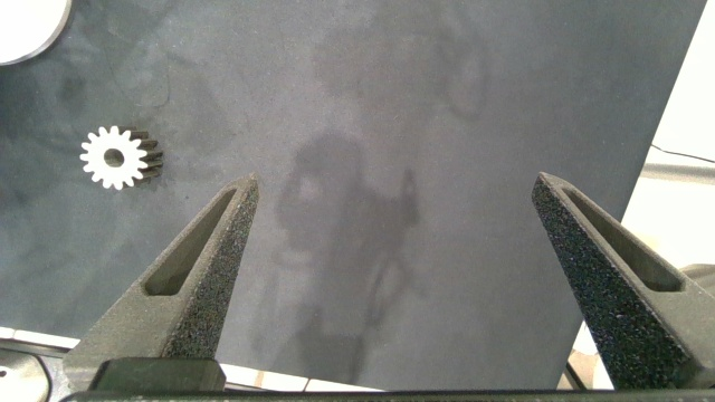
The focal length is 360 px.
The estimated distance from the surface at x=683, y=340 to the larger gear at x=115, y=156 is 35.1 cm.
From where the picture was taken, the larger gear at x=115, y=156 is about 29.4 cm away.
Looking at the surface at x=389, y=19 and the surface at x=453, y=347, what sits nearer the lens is the surface at x=389, y=19.
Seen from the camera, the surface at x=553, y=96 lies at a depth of 34.3 cm.
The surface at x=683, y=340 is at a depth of 6.6 cm.
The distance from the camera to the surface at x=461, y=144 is 34.3 cm.
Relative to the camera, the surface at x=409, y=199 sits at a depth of 34.8 cm.
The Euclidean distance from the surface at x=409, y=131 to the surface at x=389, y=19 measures 9.9 cm.
